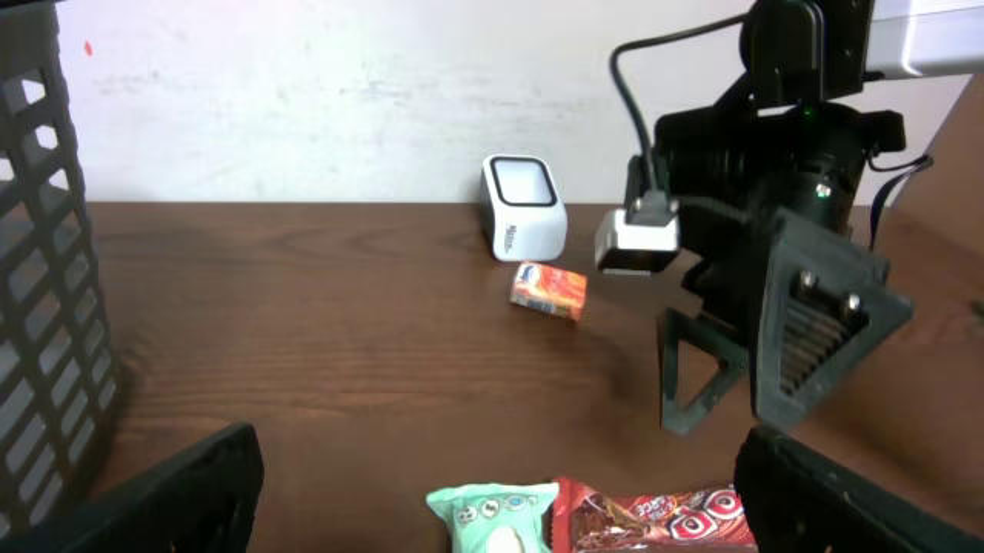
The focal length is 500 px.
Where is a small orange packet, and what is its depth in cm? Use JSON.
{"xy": [548, 289], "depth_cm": 51.6}
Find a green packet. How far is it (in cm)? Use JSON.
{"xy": [489, 513], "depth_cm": 30.3}
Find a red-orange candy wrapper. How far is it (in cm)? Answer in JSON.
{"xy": [603, 523], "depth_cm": 33.3}
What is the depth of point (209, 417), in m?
0.36
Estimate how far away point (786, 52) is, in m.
0.26
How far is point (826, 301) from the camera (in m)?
0.22
